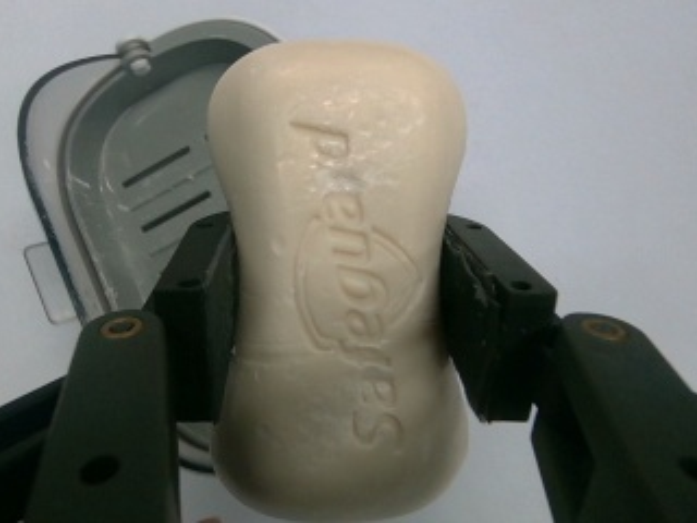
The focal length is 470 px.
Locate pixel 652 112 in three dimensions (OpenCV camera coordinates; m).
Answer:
(0.131, -0.065, 0.217)

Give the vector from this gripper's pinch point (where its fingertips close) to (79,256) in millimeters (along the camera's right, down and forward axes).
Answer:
(-72, 3, 22)

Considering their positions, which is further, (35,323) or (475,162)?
(475,162)

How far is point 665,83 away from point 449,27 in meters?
0.10

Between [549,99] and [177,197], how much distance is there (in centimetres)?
16.1

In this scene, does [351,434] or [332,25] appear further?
[332,25]

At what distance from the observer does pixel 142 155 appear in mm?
146

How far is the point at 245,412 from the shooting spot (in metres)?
0.08

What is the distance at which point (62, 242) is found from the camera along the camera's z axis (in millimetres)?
108

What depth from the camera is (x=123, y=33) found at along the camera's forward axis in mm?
178

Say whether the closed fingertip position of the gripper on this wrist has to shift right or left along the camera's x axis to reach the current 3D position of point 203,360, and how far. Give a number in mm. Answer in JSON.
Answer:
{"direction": "left", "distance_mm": 17}

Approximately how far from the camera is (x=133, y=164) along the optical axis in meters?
0.15

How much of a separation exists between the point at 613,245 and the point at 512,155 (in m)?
0.06

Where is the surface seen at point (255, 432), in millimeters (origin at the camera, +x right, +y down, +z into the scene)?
(-15, 28, 77)

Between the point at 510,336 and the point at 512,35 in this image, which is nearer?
the point at 510,336

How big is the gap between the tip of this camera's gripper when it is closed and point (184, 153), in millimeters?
67

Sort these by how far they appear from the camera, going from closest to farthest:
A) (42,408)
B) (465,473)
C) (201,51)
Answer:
1. (42,408)
2. (201,51)
3. (465,473)

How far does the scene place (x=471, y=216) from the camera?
19.3 centimetres

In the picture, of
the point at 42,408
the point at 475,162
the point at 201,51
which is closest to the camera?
the point at 42,408

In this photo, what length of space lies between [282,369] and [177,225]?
8.5 centimetres

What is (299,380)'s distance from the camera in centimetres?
7.6

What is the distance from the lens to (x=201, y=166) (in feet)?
0.47

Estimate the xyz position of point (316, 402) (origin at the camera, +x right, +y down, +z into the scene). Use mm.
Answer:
(-5, 23, 76)

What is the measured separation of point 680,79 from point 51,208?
256 millimetres

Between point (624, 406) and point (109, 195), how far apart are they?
0.14 m

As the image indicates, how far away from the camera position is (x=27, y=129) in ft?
0.36

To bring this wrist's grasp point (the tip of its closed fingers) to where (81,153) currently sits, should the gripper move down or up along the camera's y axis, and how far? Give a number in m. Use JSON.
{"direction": "up", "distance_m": 0.029}
